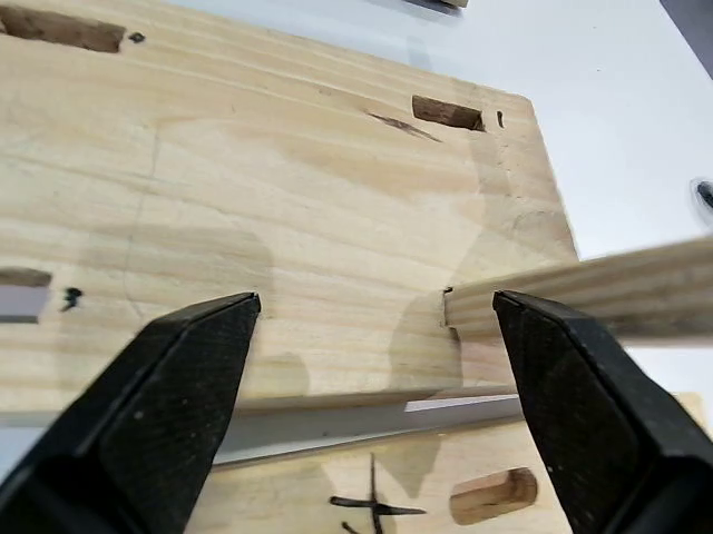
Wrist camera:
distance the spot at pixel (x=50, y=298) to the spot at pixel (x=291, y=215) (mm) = 69
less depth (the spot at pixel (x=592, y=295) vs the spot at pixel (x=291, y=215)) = spot at pixel (x=592, y=295)
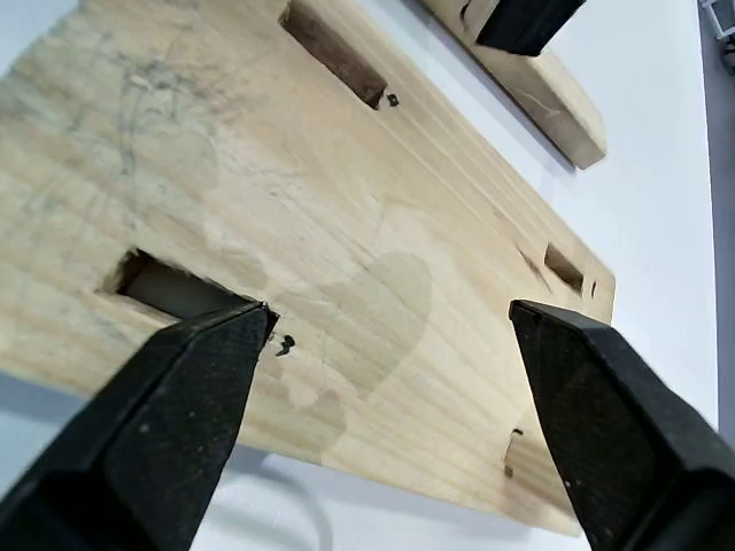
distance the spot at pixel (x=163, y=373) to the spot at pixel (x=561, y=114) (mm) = 240
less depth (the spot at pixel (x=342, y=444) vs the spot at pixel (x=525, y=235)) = spot at pixel (x=342, y=444)
